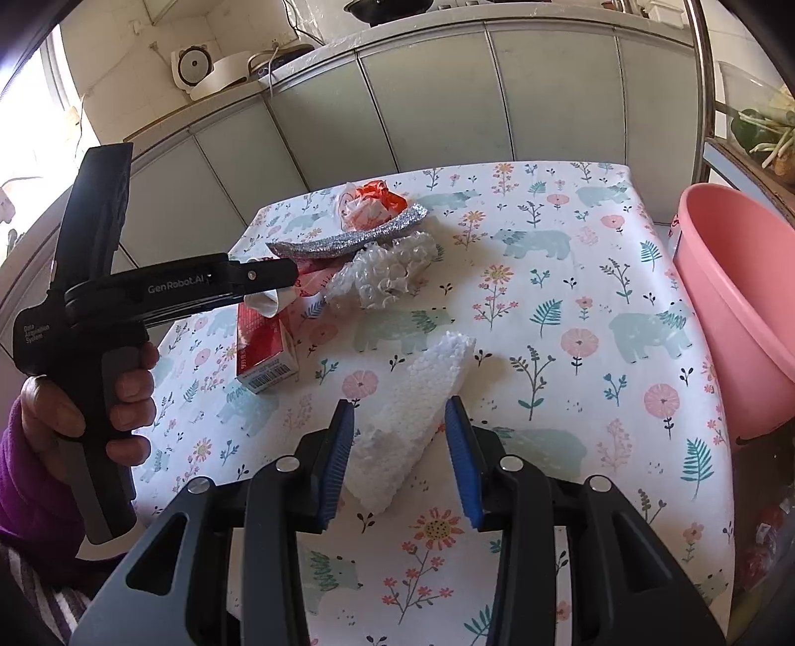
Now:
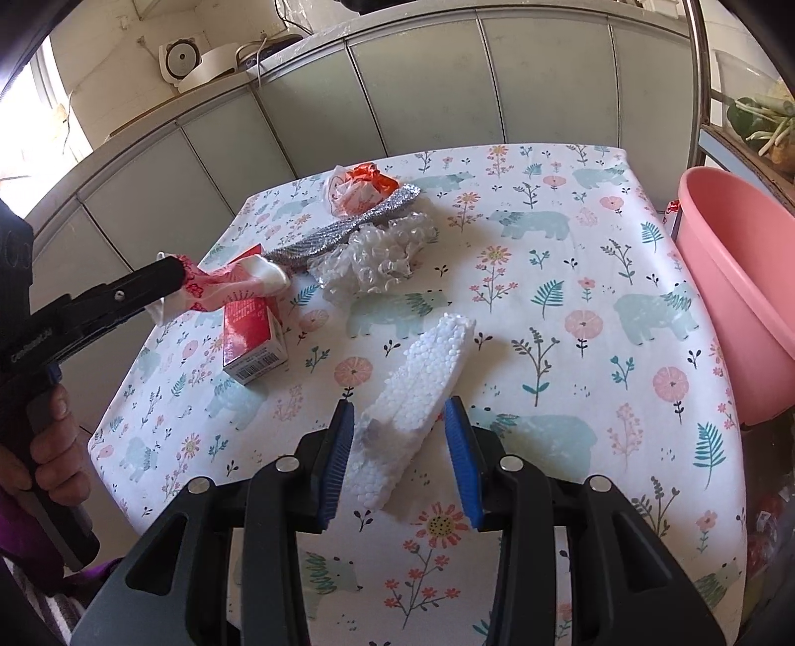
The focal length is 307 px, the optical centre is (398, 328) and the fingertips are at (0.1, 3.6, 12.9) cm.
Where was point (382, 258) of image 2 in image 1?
[382, 276]
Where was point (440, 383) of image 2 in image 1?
[441, 397]
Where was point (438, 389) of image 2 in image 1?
[439, 402]
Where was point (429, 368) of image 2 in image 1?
[430, 383]
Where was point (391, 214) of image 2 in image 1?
[397, 234]
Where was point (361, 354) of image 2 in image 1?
[368, 368]
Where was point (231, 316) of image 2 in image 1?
[244, 327]
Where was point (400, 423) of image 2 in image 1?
[402, 433]
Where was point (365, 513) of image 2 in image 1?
[367, 515]
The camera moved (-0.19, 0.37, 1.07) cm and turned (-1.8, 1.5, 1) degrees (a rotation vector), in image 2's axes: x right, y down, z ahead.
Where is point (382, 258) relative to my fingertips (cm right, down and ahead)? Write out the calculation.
Match in image 1: (382, 276)
Lens distortion: small
Corrected for the turn = (382, 276) rotated by (1.8, -1.5, -1) degrees = (373, 266)
Disparity in x = 373 − 382 = -9 px, too small to triangulate
Depth ≈ 18.2 cm
Right of the camera = (x − centre x) × depth ÷ focal length = (382 − 398) × 18.2 ÷ 307 = -0.9 cm
Down from the camera = (y − centre y) × depth ÷ focal length = (258 − 328) × 18.2 ÷ 307 = -4.1 cm
From the fingertips = (right, down, depth) − fingertips = (-0.9, -4.1, 18.2) − (0.1, 3.6, 12.9) = (-1.0, -7.7, 5.3) cm
Between the fingers? no
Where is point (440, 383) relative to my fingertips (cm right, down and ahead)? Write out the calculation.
Match in image 1: (441, 397)
Lens distortion: small
Corrected for the turn = (441, 397) rotated by (1.8, -1.5, -1) degrees = (434, 386)
Disparity in x = 434 − 440 = -6 px, too small to triangulate
Depth ≈ 14.0 cm
Right of the camera = (x − centre x) × depth ÷ focal length = (440 − 398) × 14.0 ÷ 307 = 1.9 cm
Down from the camera = (y − centre y) × depth ÷ focal length = (383 − 328) × 14.0 ÷ 307 = 2.5 cm
From the fingertips = (right, down, depth) − fingertips = (1.9, 2.5, 14.0) − (0.1, 3.6, 12.9) = (1.8, -1.1, 1.1) cm
Between the fingers? maybe
